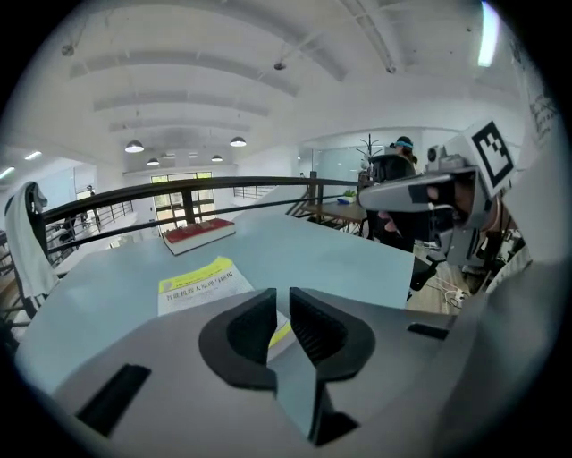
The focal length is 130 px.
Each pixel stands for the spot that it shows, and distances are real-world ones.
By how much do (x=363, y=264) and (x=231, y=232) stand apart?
0.519 metres

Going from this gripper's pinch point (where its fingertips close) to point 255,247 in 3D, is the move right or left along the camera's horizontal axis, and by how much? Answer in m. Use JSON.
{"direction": "left", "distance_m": 0.113}

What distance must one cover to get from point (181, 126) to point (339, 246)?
19.918ft

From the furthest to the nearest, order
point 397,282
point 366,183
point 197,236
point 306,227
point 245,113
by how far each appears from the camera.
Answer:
point 245,113 > point 366,183 > point 306,227 > point 197,236 > point 397,282

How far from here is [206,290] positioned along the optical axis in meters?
0.242

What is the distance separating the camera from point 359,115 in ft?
7.413

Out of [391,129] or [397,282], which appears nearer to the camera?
[397,282]

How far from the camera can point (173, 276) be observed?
284 mm

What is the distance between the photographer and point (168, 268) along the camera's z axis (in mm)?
312

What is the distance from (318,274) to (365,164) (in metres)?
2.011

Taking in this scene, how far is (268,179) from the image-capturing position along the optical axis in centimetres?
101.7

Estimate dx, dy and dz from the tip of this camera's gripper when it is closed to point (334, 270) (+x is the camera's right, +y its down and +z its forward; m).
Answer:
(0.124, 0.067, 0.225)

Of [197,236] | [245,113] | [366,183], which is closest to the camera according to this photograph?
[197,236]

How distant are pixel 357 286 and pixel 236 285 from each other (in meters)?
0.269

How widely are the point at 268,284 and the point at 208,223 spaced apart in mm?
416

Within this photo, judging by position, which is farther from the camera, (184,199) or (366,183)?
(366,183)

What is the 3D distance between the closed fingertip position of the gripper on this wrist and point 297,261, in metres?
0.275

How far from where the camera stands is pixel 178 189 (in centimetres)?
63.7

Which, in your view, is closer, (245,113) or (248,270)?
(248,270)

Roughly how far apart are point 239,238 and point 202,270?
0.797 ft

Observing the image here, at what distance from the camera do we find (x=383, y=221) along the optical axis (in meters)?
0.746

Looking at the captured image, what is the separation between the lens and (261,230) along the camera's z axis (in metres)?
0.623

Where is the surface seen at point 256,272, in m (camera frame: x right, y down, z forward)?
(-0.072, 0.122, 0.331)

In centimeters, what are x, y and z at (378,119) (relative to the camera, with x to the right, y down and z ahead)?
(192.3, -218.0, 199.1)

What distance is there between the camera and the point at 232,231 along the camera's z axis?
57.4cm

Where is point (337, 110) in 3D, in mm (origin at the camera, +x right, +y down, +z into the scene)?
(1293, -2835, 2585)

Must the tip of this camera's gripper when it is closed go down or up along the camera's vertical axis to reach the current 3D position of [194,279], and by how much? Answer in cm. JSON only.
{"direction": "down", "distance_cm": 7.4}
